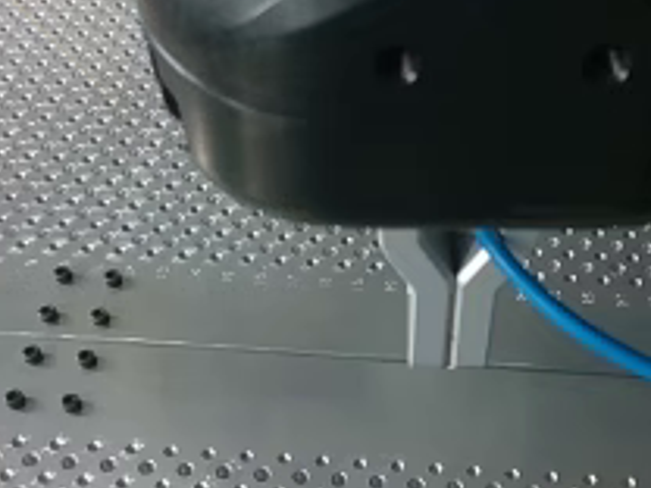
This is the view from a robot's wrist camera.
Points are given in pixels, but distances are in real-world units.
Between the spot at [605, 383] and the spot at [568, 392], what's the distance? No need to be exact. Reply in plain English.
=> Straight-line distance, the spot at [605, 383] to the spot at [568, 392]: 2 centimeters.
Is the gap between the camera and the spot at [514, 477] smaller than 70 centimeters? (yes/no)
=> yes
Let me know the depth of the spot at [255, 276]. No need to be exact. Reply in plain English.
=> Seen from the camera, the spot at [255, 276] lies at a depth of 58 centimeters.
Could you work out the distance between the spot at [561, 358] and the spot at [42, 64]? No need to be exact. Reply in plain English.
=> The estimated distance from the spot at [42, 64] to the spot at [561, 358] is 44 centimeters.
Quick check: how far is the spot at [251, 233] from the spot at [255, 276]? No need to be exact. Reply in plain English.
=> Going straight from the spot at [251, 233] to the spot at [255, 276] covers 4 centimeters.
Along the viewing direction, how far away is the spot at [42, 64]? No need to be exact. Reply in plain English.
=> From the viewpoint of this photo, the spot at [42, 64] is 73 centimeters away.
